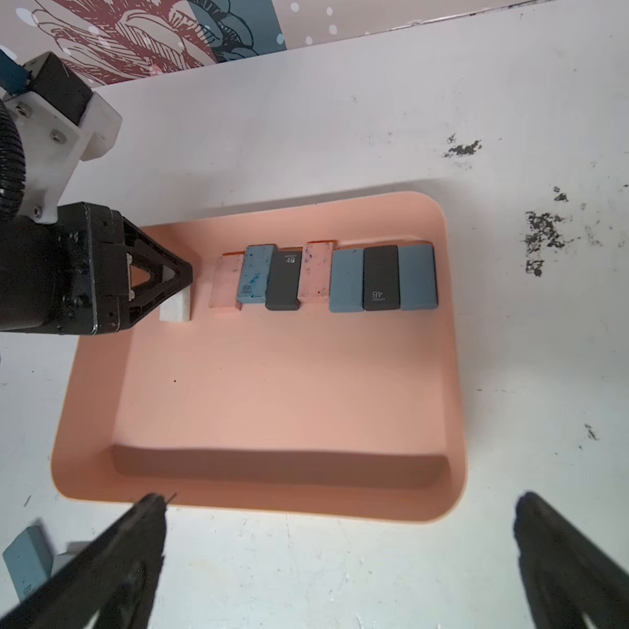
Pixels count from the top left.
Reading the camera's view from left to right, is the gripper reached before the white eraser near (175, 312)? No
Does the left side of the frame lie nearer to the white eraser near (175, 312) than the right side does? Yes
